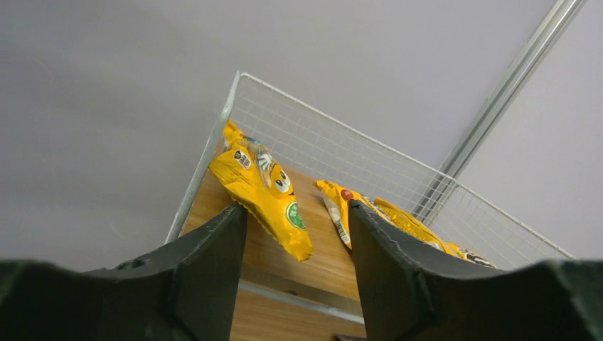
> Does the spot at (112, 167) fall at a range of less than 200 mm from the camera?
no
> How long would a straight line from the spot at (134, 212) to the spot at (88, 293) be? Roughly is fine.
415 mm
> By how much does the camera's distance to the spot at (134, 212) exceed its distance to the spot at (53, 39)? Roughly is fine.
121 mm
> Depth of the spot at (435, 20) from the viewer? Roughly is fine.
462 mm
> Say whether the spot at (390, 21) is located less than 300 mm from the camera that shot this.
no
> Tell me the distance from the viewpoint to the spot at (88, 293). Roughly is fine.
43 mm
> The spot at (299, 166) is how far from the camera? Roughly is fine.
490 mm
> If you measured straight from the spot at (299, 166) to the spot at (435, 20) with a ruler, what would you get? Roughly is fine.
304 mm
